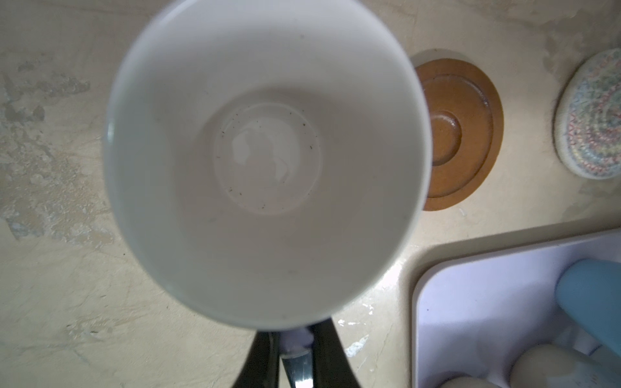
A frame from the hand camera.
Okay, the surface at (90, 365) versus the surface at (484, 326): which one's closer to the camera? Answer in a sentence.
Comparing how far the surface at (90, 365) and the surface at (484, 326) are from the camera, the nearer is the surface at (90, 365).
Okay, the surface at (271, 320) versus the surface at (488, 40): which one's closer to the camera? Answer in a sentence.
Comparing how far the surface at (271, 320) and the surface at (488, 40) are from the camera, the nearer is the surface at (271, 320).
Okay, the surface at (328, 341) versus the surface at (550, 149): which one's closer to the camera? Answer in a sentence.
Comparing how far the surface at (328, 341) and the surface at (550, 149) are from the camera, the nearer is the surface at (328, 341).
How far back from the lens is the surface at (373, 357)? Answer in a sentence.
The picture puts the surface at (373, 357) at a depth of 22.1 cm.
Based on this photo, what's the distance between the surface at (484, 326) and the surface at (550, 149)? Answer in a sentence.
As the crow flies, the surface at (484, 326) to the surface at (550, 149) is 17.1 cm.
